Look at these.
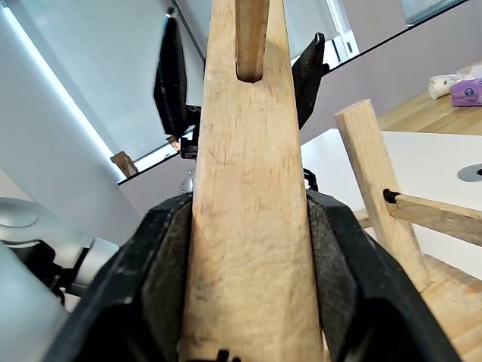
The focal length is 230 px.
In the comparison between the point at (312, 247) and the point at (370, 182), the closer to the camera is the point at (312, 247).
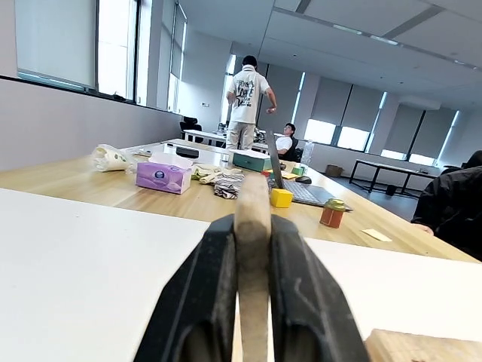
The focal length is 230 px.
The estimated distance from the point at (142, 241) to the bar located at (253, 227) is 299 mm.
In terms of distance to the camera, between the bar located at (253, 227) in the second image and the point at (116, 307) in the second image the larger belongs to the point at (116, 307) in the second image.
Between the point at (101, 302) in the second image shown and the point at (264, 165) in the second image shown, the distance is 976 mm.
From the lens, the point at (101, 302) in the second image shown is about 223 mm away.
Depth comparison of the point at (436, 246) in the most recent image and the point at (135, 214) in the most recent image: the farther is the point at (436, 246) in the most recent image.
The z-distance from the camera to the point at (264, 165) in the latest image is 1135 mm.
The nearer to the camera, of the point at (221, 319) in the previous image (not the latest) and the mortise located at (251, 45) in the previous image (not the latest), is the point at (221, 319) in the previous image (not the latest).
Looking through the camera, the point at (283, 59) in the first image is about 109 mm away.
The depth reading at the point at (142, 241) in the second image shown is 329 mm.
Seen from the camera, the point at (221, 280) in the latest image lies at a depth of 62 mm.
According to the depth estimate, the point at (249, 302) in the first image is 68 mm from the camera.
